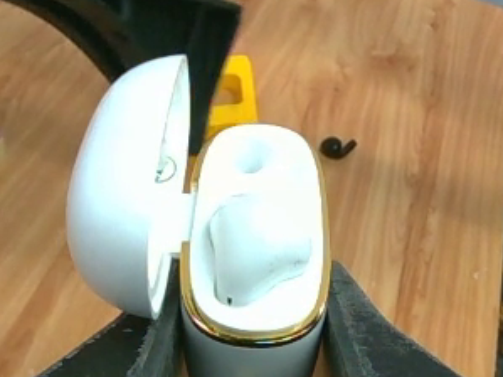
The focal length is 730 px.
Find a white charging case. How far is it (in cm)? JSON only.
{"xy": [236, 217], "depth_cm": 10.6}
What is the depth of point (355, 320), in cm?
11.1
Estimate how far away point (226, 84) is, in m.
0.565
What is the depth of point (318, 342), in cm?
11.0
